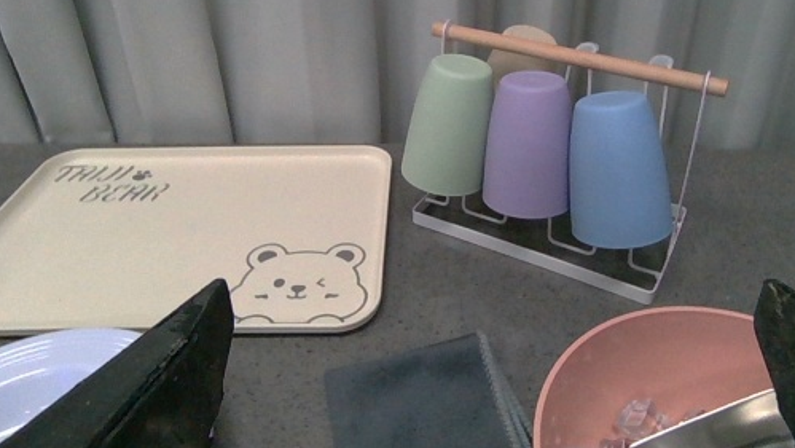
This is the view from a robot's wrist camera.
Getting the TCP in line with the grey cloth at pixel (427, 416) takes 0.009 m to the left and 0.294 m down.
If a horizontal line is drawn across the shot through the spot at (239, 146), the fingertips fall below it.
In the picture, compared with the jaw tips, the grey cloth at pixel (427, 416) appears lower.
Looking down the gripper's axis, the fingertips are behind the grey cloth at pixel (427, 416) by 0.201 m.
